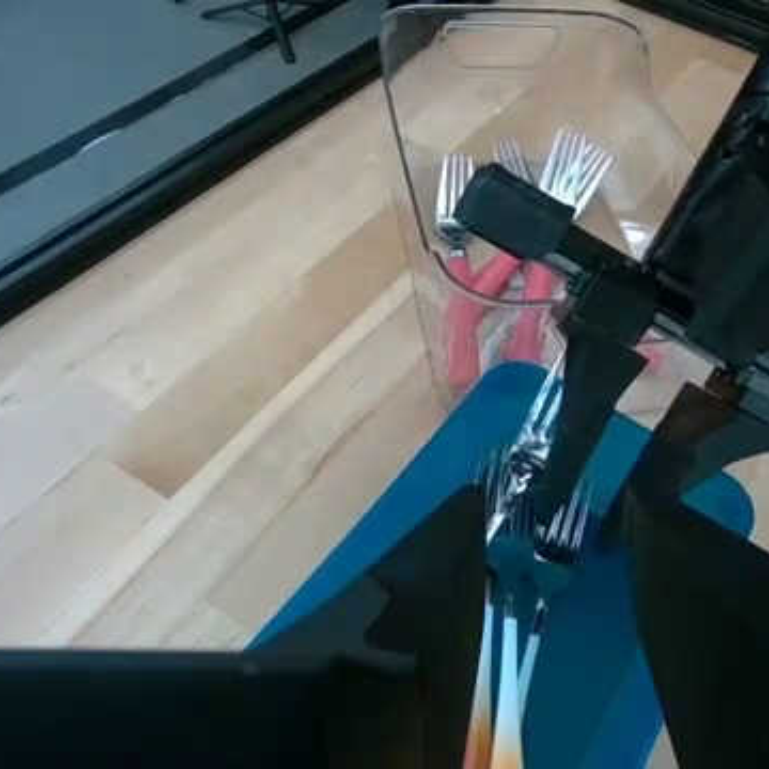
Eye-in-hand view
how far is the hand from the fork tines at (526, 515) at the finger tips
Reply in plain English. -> My estimate: 0.163 m.
